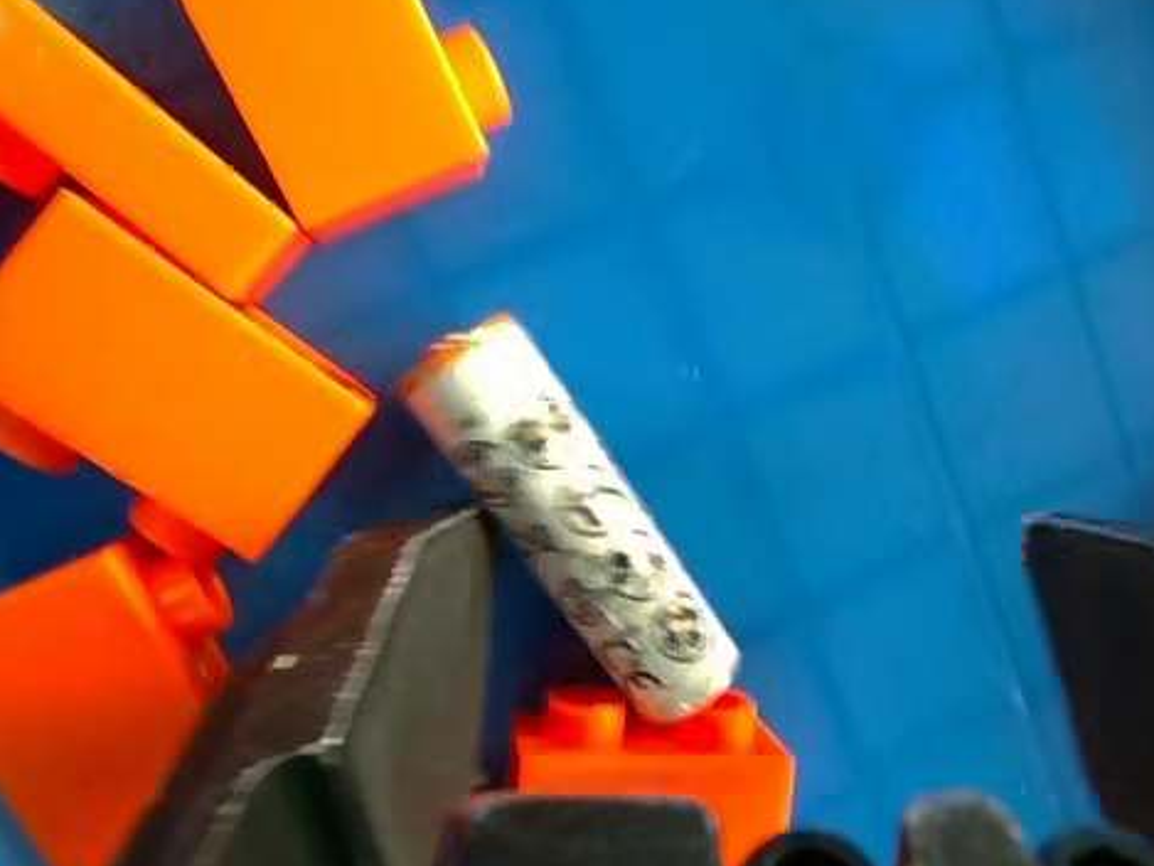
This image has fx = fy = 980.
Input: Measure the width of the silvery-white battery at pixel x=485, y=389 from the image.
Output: Approximately 0.013 m.
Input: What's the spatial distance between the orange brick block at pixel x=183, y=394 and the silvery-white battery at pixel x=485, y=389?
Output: Approximately 0.027 m.
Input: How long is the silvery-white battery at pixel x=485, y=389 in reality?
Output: Approximately 0.048 m.
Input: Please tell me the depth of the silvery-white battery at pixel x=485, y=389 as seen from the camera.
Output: Approximately 0.098 m.
